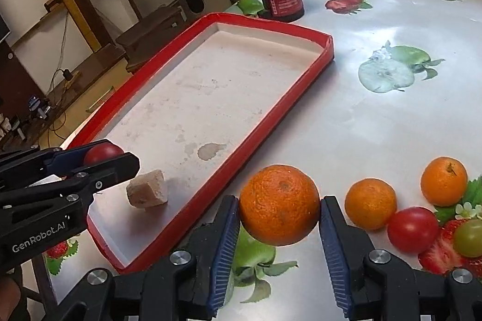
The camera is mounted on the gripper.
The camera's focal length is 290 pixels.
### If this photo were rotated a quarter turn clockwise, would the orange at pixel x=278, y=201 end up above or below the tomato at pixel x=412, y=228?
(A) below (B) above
(B) above

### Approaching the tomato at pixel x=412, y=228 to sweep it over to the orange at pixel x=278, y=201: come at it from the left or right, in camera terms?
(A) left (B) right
(B) right

